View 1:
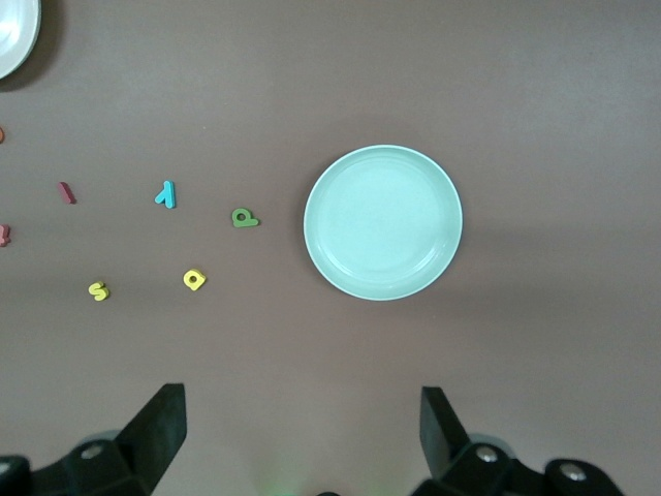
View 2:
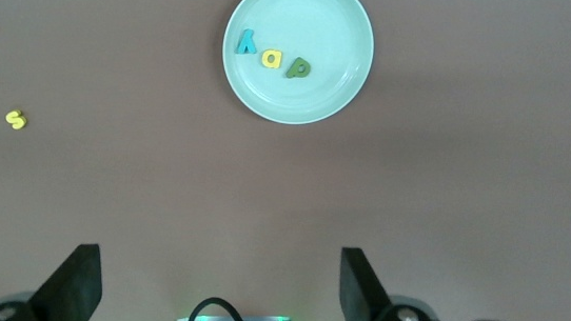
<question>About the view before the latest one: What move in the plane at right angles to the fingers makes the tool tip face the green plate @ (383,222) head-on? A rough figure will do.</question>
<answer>Right: 8cm / up: 5cm</answer>
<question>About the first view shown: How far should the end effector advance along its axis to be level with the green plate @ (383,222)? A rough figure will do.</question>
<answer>36cm</answer>
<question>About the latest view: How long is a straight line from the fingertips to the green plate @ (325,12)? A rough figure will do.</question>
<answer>43cm</answer>
